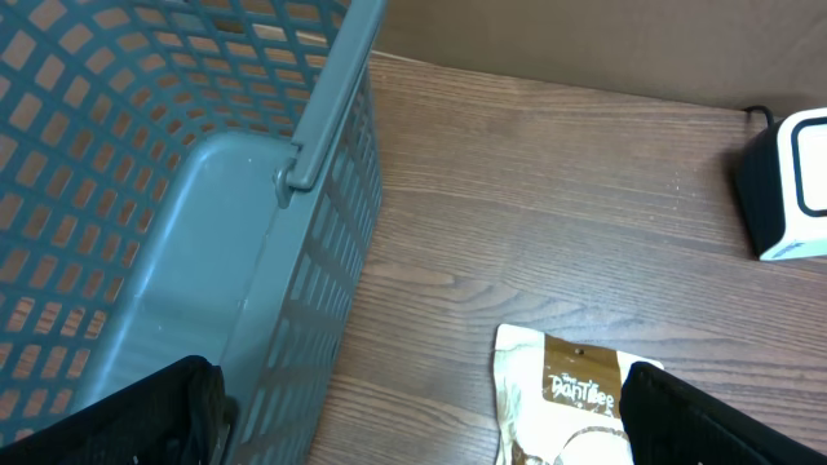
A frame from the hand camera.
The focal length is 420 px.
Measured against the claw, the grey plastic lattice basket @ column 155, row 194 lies left.
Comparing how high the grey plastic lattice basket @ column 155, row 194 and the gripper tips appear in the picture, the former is higher.
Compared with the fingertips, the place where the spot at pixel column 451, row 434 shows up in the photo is lower.
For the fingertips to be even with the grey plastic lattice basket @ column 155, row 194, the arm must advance 331 mm.
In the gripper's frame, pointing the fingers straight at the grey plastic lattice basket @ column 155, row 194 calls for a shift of 268 mm to the left and 80 mm down.
